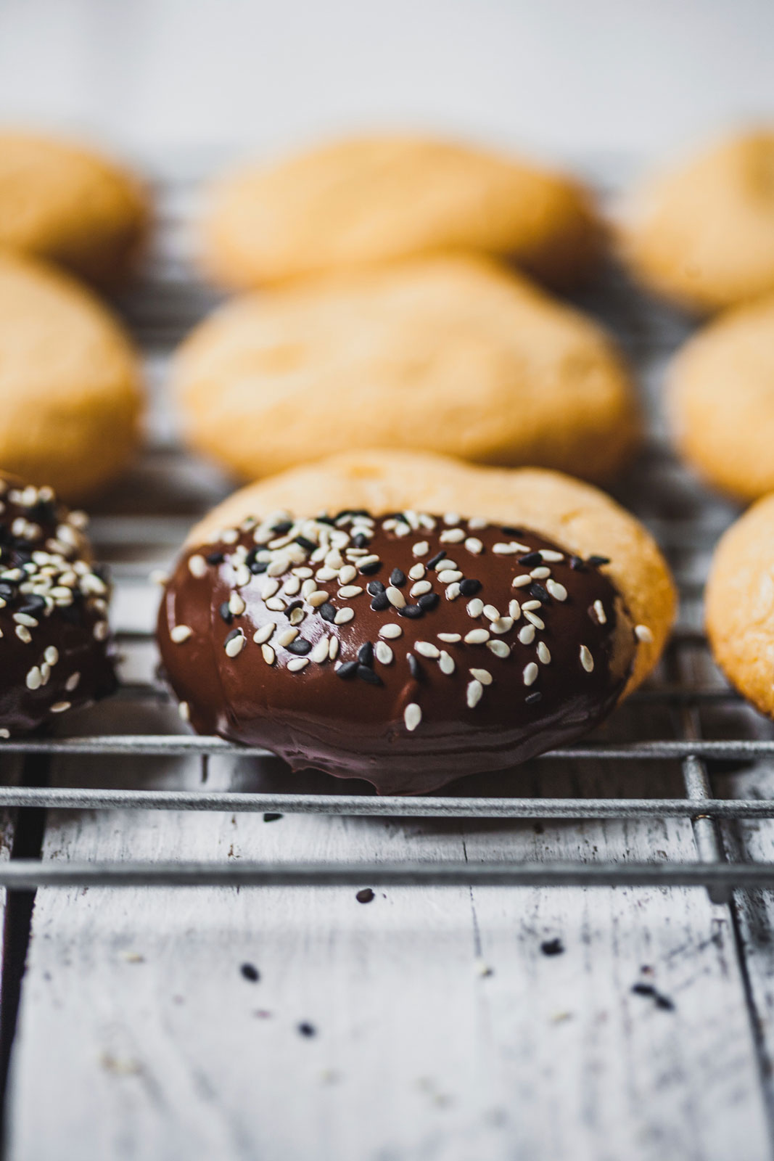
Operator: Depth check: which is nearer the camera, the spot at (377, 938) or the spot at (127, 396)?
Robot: the spot at (377, 938)
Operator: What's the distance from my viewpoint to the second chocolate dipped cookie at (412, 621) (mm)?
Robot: 168mm
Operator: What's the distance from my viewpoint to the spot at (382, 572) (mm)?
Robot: 173mm
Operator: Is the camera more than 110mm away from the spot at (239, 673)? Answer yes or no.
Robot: yes
